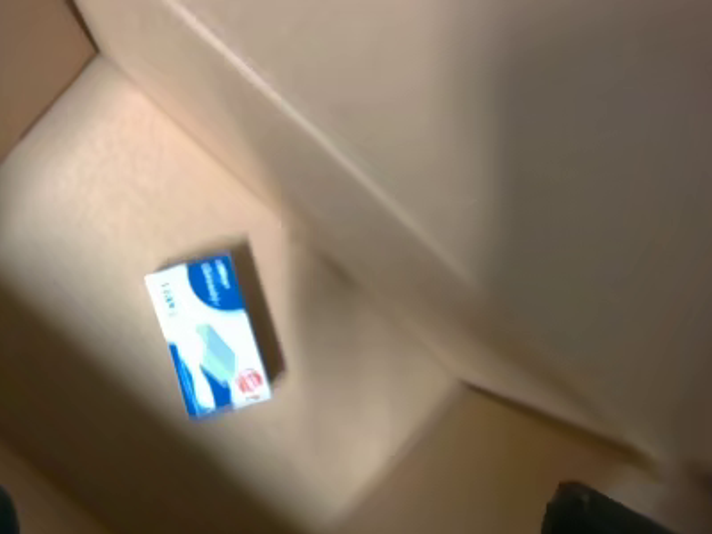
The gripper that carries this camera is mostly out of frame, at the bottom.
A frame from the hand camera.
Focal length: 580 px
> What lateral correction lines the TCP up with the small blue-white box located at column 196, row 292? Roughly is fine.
Just about 0.03 m left.
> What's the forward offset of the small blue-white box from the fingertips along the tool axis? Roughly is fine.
About 0.12 m.
